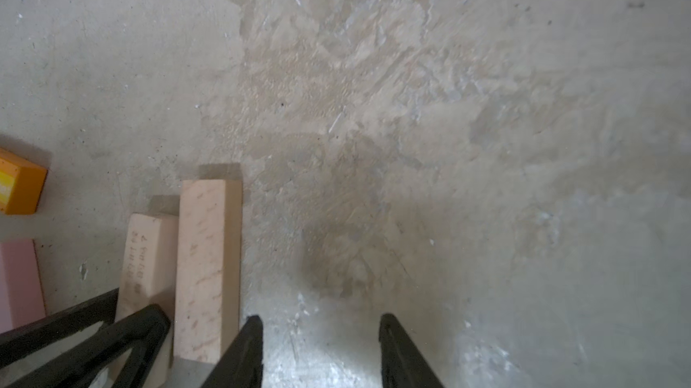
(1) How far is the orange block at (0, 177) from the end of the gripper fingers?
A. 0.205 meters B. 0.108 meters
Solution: A
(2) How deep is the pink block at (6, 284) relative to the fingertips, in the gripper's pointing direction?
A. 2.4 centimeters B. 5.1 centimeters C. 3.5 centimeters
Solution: B
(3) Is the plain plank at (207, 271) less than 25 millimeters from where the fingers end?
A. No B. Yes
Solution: A
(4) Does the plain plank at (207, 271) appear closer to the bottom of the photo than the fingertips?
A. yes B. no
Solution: B
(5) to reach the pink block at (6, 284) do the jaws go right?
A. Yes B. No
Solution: B
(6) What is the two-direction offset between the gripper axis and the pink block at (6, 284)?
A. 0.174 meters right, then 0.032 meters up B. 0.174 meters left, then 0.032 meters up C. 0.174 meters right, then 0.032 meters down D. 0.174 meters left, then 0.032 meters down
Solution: D
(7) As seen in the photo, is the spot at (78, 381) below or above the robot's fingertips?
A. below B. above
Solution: A
